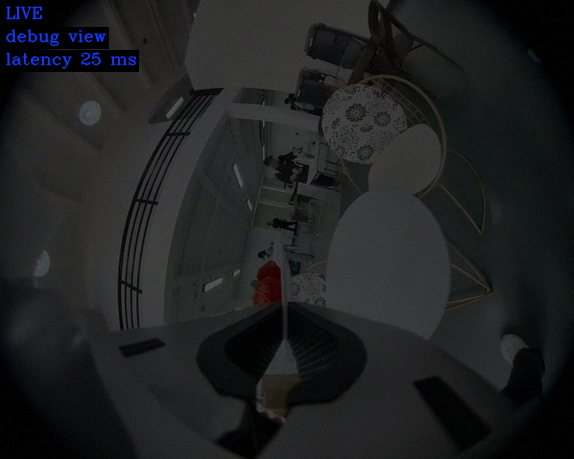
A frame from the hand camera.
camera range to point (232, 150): 3.19 meters
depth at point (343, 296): 0.45 meters
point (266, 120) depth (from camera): 2.20 meters
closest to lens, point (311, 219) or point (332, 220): point (332, 220)
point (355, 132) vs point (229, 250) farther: point (229, 250)
